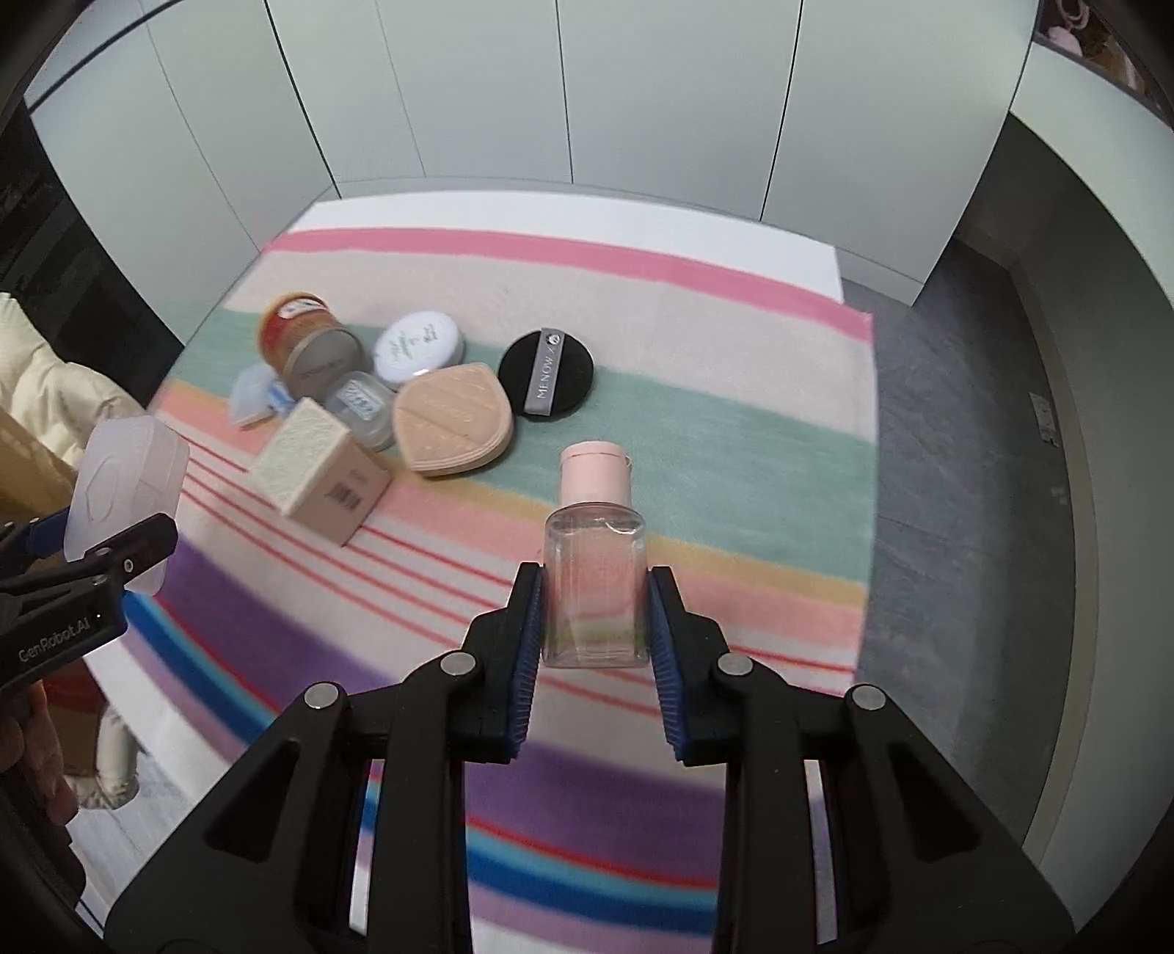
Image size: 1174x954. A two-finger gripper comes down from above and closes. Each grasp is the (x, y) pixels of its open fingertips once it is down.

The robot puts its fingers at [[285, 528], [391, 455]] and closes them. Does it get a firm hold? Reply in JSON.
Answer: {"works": true}

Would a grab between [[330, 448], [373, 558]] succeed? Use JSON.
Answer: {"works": false, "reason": "finger_hits_object"}

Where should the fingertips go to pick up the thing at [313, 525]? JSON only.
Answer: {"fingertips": [[305, 547], [349, 418]]}

